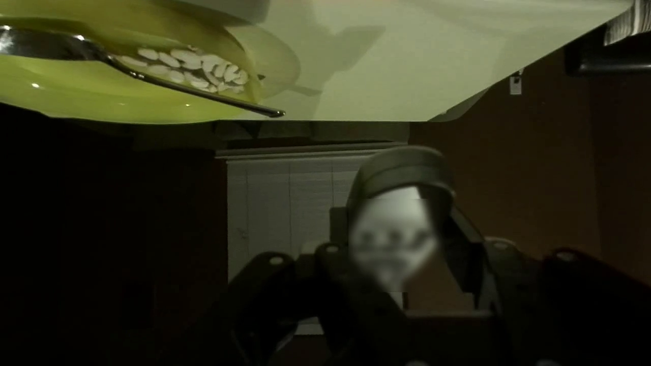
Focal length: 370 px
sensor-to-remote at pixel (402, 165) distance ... 0.14 meters.
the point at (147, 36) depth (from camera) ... 0.19 meters.
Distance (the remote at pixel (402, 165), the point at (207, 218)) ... 2.28 meters.
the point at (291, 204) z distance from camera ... 2.30 meters.
